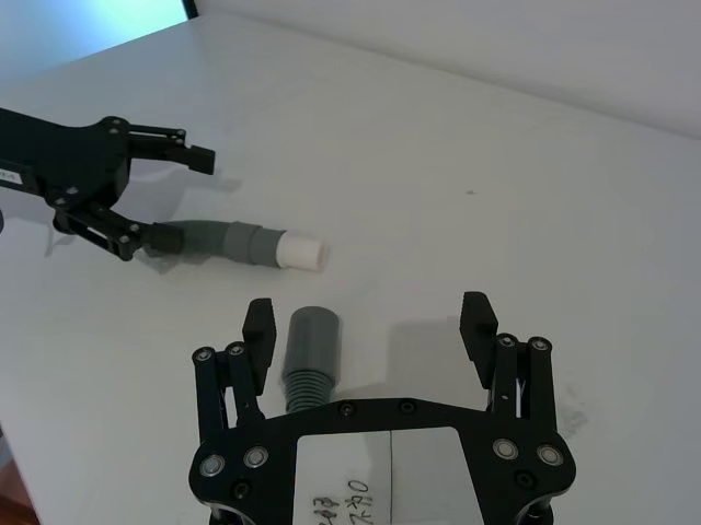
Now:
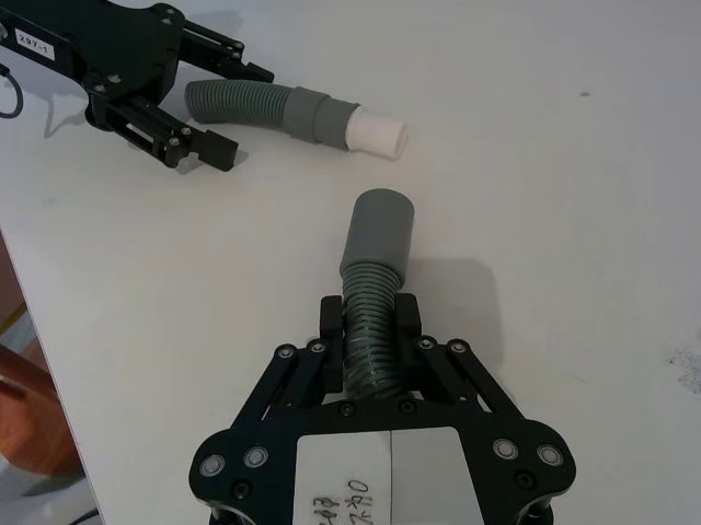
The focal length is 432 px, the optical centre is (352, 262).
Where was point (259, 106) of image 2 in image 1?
[203, 238]
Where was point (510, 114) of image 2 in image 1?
[410, 221]
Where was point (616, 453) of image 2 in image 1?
hidden
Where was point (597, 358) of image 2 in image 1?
hidden
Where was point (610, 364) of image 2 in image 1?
hidden
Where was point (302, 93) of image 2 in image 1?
[239, 226]
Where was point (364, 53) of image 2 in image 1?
[290, 179]
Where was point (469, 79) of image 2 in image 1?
[376, 194]
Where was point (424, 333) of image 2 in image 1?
hidden
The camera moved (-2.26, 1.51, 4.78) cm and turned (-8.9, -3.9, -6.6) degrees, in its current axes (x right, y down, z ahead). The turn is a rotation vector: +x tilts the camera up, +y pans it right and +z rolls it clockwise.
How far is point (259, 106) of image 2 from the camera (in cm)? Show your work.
Match in image 1: (203, 238)
Lens distortion: small
Without the rotation = (203, 238) rotated by (8.9, 3.9, 6.6) degrees = (240, 155)
Disparity in y = 155 - 106 = 49 px
Pixels from centre = 155 - 262 = -107 px
Depth = (focal length · move down - pixels from centre · move ahead) / disparity = (432 · 1.51 - (-107) · 4.78) / 49 = (652.32 - (-511.46)) / 49 = 1163.78 / 49 = 23.8 cm
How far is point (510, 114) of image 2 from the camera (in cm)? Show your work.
Match in image 1: (410, 221)
Lens distortion: small
Without the rotation = (410, 221) rotated by (8.9, 3.9, 6.6) degrees = (451, 160)
Disparity in x = 451 - 510 = -59 px
Pixels from centre = 451 - 352 = 99 px
Depth = (focal length · move right - pixels from centre · move ahead) / disparity = (432 · (-2.26) - 99 · 4.78) / (-59) = (-976.32 - 473.22) / (-59) = -1449.54 / (-59) = 24.6 cm
